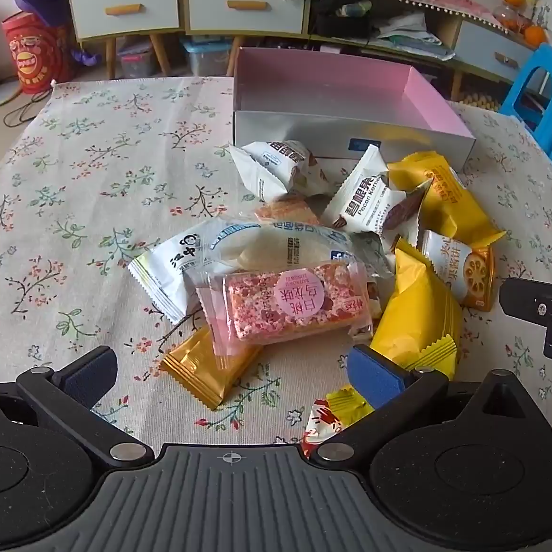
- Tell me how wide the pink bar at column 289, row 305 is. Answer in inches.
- roughly 1.4 inches
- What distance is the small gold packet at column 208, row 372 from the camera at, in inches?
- roughly 7.7 inches
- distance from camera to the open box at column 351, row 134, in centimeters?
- roughly 30.1 centimeters
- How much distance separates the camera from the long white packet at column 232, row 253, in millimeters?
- roughly 205 millimeters
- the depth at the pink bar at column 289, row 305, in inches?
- roughly 7.4 inches
